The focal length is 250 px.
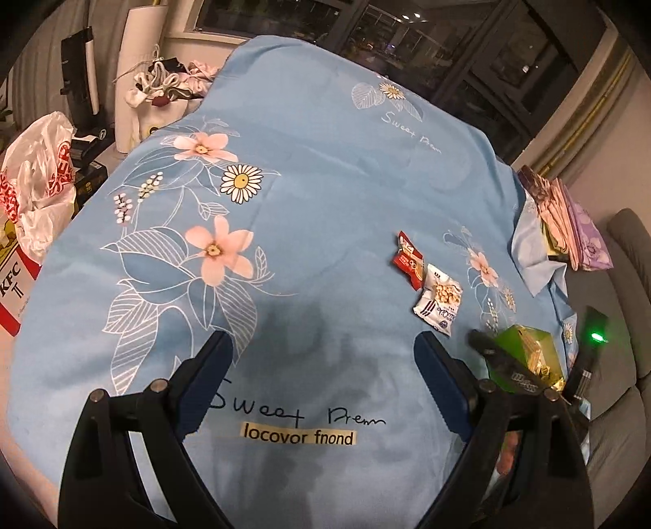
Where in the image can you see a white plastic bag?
(40, 183)

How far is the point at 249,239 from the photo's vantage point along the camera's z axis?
275 mm

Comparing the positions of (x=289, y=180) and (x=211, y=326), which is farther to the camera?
(x=289, y=180)

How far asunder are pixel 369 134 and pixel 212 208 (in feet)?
1.270

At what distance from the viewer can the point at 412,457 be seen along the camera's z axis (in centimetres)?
19.1

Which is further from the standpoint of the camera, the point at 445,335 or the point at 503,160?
the point at 503,160

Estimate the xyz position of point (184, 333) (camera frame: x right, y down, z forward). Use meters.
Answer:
(-0.121, 0.057, 0.185)

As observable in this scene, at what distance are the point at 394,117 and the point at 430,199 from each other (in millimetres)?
212

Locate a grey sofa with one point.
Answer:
[622,325]

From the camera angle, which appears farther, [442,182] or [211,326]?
[442,182]

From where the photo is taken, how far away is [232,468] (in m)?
0.134

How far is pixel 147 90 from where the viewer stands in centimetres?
31.8

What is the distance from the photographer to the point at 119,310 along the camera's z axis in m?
0.164

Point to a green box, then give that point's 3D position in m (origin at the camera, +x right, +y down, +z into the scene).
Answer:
[524, 350], at (0.282, 0.119, 0.256)

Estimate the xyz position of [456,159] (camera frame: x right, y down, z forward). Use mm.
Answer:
(341, -281, 548)

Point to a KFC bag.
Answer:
[15,281]

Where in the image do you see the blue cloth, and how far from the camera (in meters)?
(318, 171), 0.403 meters

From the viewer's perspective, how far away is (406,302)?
32.1cm

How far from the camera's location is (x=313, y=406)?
19.6cm

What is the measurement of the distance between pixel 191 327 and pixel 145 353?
0.049 metres

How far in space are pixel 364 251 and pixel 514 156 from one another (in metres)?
1.524

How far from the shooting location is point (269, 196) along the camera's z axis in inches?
12.77
